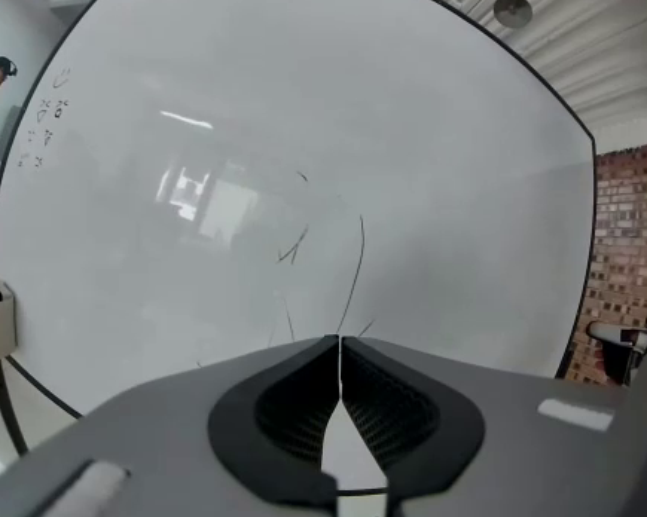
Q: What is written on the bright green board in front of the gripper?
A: The board is white, not green, and has only some thin strokes and small marks on it.
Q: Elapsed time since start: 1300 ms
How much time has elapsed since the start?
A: 1300 ms
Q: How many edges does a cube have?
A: 12 edges
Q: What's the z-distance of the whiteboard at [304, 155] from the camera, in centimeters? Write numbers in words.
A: Twenty-three centimetres
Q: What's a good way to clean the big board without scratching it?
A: Wipe gently with a soft cloth
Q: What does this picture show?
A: A gripper with dark, textured fingers faces a large whiteboard with a few thin marker strokes, with part of a brick wall off to the right.
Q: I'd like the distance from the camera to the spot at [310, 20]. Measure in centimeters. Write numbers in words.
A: Twenty-one centimetres
